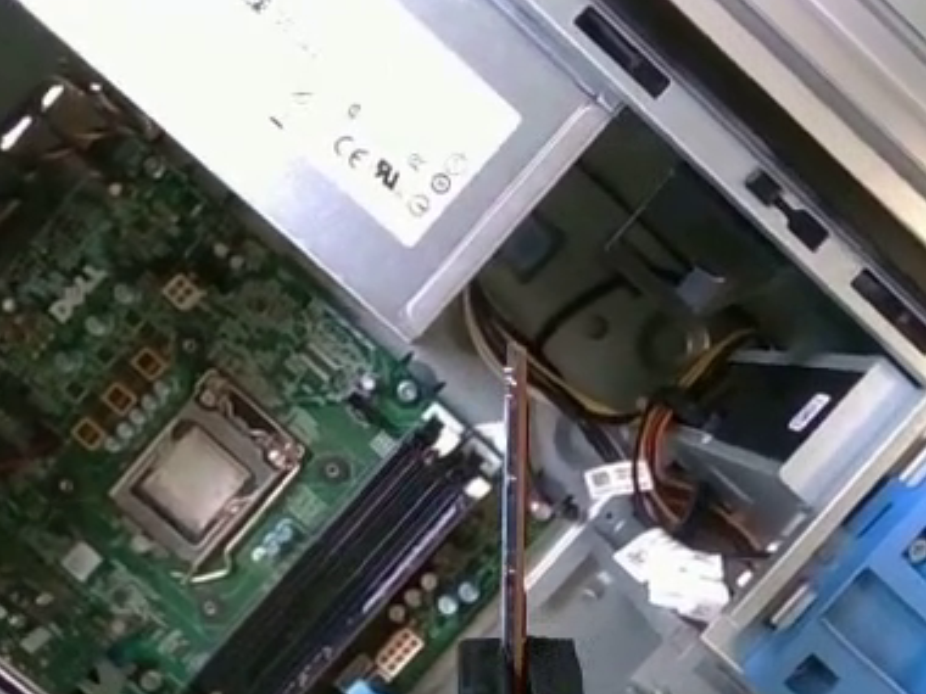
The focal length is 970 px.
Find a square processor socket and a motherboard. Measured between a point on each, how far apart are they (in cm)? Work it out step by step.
Square processor socket: at (225, 459), depth ≈ 37.9 cm
Motherboard: at (149, 507), depth ≈ 38.0 cm
Offset across the image ≈ 3.6 cm
Depth offset = 38.0 − 37.9 = 0.1 cm
Straight-line distance = √(offset across the image² + depth offset²) = √(3.6² + 0.1²) = 3.6 cm
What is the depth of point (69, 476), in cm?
38.3
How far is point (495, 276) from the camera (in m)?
0.390
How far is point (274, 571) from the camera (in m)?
0.390
